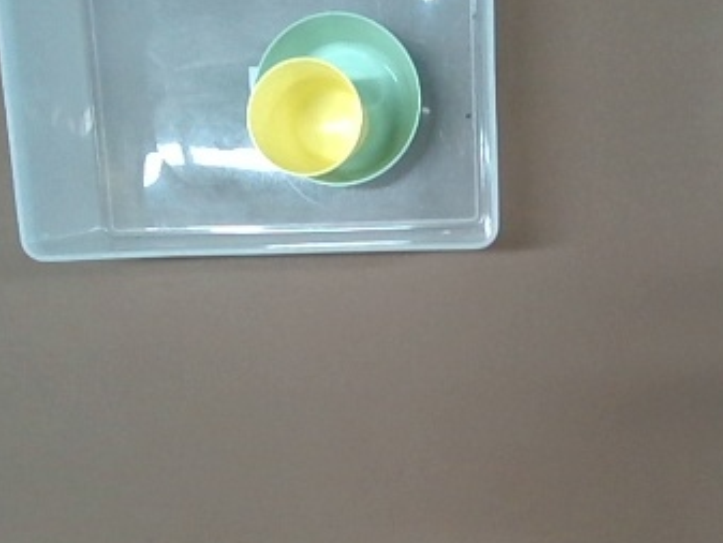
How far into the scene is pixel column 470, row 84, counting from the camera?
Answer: Around 25.0 in
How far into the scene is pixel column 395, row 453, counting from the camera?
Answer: Around 26.2 in
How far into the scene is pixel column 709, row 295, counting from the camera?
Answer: Around 24.2 in
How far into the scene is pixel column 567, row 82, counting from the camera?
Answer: Around 24.4 in
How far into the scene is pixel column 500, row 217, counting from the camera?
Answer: Around 25.1 in
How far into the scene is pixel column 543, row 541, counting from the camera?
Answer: Around 25.7 in
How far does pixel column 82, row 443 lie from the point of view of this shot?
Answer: Around 27.9 in
